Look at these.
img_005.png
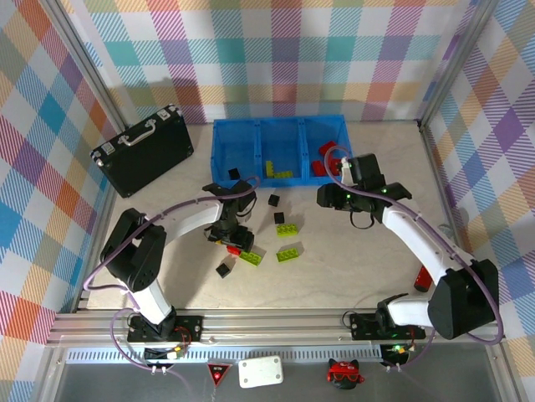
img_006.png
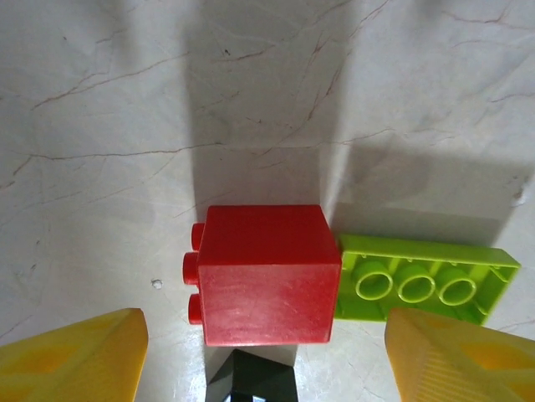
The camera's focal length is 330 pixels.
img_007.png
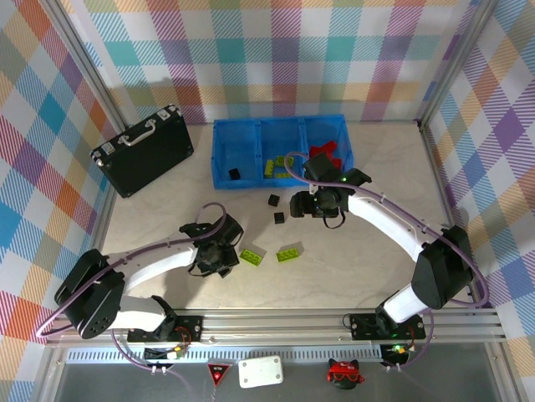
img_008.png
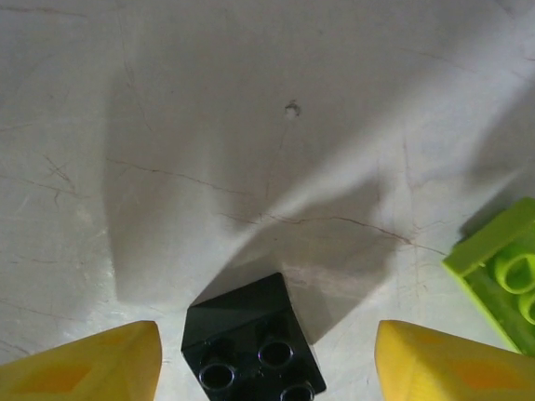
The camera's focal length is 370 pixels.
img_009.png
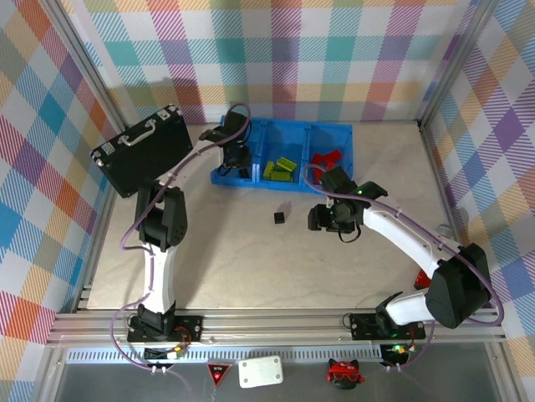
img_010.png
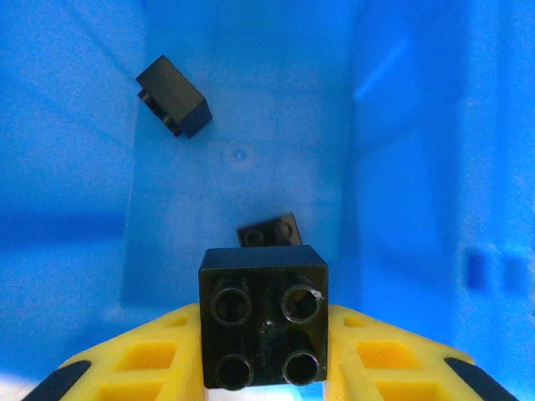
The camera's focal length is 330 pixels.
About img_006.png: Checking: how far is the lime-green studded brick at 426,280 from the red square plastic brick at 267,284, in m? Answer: 0.064
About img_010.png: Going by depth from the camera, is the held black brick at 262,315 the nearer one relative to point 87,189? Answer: Yes.
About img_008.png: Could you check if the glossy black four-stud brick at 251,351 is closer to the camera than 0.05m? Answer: No.
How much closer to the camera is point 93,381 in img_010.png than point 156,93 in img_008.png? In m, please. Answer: 0.035
